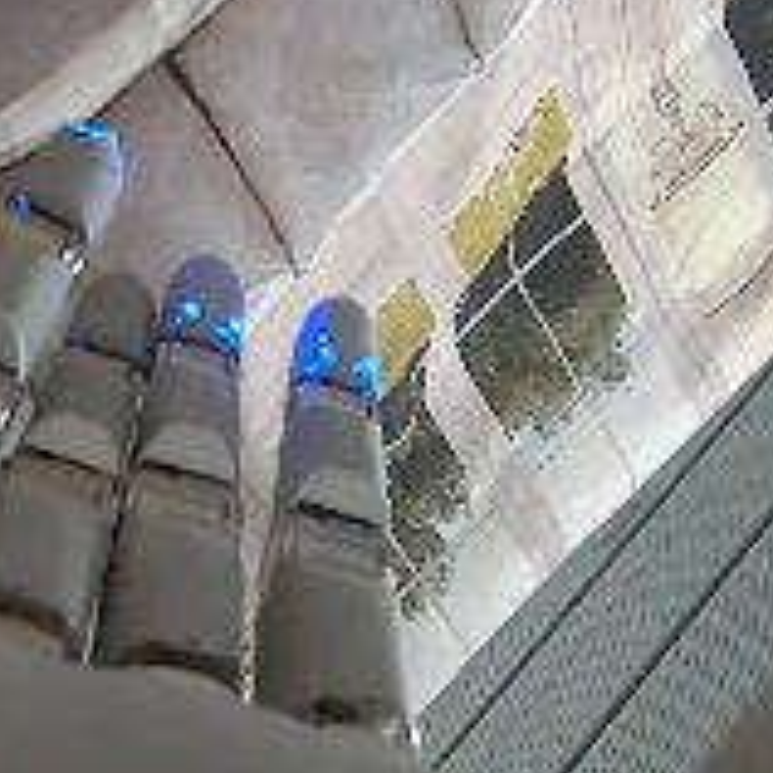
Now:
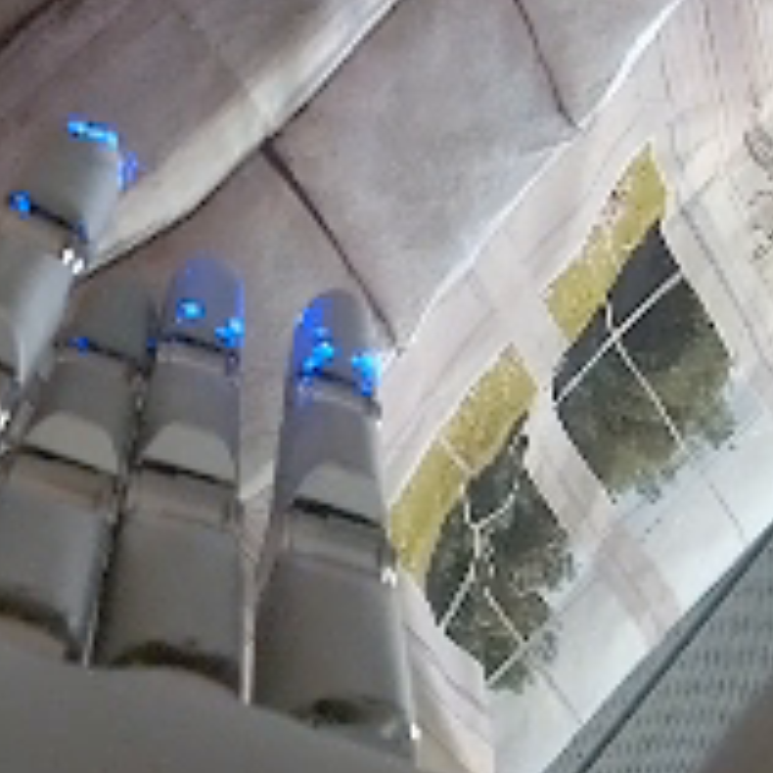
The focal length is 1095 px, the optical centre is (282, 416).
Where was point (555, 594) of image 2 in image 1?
[449, 526]
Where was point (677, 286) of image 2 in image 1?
[579, 229]
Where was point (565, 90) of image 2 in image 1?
[472, 23]
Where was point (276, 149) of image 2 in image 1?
[177, 61]
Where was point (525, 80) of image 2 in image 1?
[433, 10]
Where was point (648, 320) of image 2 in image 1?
[550, 262]
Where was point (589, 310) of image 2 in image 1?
[491, 246]
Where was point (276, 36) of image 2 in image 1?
out of view
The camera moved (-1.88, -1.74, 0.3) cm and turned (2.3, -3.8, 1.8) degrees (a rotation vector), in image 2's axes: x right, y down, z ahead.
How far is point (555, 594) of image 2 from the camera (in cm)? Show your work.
In image 1: (449, 526)
Lens distortion: small, but non-square pixels can throw off triangulation
Estimated depth ≈ 83.7 cm
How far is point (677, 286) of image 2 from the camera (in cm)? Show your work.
In image 1: (579, 229)
Lens distortion: small, but non-square pixels can throw off triangulation
Estimated depth ≈ 84.4 cm
